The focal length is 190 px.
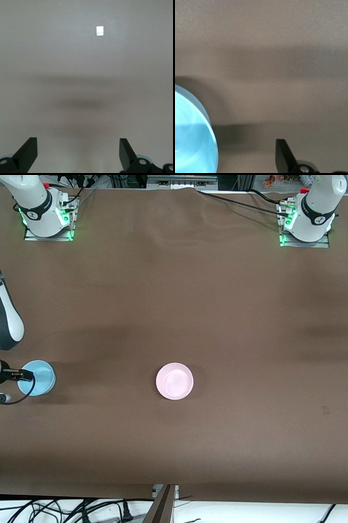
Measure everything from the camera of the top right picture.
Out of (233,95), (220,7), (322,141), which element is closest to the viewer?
(220,7)

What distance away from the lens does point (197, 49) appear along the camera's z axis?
0.161m

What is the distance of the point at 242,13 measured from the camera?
159mm

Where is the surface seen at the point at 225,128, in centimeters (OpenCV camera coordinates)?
(-3.6, 4.2, 18.4)

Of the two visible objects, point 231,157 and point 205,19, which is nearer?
point 205,19

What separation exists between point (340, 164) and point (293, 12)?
163 mm

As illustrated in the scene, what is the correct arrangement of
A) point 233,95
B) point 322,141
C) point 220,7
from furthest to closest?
1. point 322,141
2. point 233,95
3. point 220,7

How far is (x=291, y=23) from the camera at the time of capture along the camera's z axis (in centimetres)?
16.7

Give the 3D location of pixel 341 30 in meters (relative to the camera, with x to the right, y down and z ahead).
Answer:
(0.073, -0.051, 0.175)

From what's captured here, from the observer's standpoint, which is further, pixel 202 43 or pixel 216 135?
pixel 216 135

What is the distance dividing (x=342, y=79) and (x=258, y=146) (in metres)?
0.106

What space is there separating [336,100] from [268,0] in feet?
0.378

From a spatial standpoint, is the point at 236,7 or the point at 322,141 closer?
the point at 236,7

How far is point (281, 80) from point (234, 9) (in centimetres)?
7.8

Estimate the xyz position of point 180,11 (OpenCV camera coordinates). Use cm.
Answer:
(-7.1, -6.5, 15.1)

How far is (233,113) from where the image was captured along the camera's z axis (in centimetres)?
18.1

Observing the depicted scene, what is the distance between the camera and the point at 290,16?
0.542 ft

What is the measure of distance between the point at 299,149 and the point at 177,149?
0.125 m

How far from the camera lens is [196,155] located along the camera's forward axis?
17.9 cm

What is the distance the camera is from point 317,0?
16.5 cm

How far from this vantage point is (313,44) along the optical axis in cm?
17.5

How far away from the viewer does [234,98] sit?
17.7 cm

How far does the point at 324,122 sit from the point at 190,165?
0.139 meters
